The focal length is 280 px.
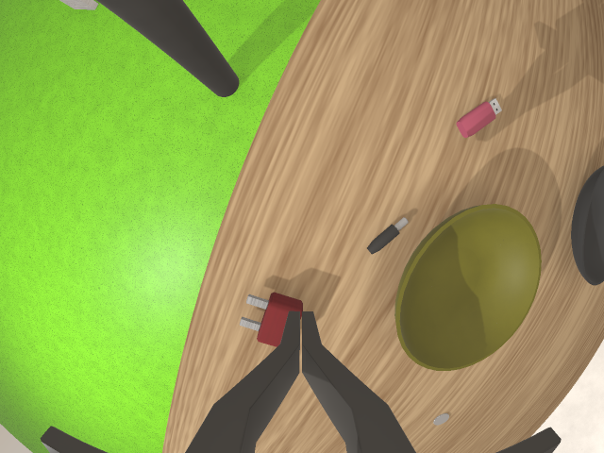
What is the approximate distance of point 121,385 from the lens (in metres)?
1.033

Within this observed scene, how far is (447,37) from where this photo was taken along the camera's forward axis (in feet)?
0.565

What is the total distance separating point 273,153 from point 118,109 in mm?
930

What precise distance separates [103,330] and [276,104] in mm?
1295

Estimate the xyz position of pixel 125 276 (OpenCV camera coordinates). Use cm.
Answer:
(-67.5, 19.0, 90.2)

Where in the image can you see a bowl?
(467, 287)

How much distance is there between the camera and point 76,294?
92.4 cm

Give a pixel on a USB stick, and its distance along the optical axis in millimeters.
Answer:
(478, 118), 178 millimeters

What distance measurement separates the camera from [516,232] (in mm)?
180

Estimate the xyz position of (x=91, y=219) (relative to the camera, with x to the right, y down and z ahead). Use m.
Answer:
(-0.815, -0.027, 0.854)

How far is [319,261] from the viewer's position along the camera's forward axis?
21.1 cm

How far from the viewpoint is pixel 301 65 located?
0.590ft

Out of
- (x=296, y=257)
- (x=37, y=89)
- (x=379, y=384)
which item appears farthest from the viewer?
(x=37, y=89)

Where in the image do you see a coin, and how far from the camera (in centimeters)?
[441,419], 25.8 centimeters

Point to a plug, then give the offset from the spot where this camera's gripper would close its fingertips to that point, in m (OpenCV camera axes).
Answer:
[272, 316], offset (-0.022, 0.023, 0.078)

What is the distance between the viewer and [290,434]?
10.13 inches

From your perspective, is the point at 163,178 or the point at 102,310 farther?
the point at 102,310

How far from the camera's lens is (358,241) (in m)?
0.208

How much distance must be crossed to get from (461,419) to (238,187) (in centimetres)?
39.2

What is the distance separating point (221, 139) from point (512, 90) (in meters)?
0.783

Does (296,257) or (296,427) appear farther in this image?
(296,427)
